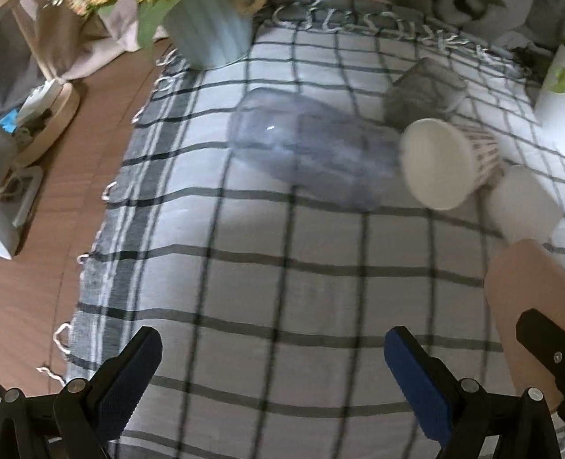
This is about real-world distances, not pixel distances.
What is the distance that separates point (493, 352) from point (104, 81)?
64.7 cm

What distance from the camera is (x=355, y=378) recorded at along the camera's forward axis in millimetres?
168

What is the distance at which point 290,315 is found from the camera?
0.189 m

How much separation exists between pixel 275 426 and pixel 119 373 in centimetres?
13.9

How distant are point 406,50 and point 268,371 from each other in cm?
44.7

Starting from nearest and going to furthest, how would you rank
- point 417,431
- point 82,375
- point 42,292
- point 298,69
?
point 417,431, point 82,375, point 42,292, point 298,69

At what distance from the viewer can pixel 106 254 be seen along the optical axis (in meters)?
0.215

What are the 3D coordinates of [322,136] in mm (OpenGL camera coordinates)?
(26, 62, -173)

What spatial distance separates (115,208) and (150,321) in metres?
0.121

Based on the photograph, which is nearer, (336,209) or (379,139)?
(379,139)

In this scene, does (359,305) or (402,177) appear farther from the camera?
(402,177)

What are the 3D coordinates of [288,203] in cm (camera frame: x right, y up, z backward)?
(0.5, 2.2, -22.3)

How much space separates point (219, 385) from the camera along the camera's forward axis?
0.170 meters

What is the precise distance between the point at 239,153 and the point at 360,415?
21.7cm

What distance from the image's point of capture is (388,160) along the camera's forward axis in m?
0.172

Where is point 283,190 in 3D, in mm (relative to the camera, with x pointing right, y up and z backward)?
(1, 33, -228)

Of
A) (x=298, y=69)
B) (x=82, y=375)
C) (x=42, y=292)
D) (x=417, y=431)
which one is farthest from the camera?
(x=298, y=69)

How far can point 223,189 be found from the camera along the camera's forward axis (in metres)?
0.231

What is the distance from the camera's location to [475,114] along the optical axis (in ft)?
0.866

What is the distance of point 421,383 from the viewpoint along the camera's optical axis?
0.071 meters

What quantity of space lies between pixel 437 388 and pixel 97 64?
2.099 ft

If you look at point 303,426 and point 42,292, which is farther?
point 42,292

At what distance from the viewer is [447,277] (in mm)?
191
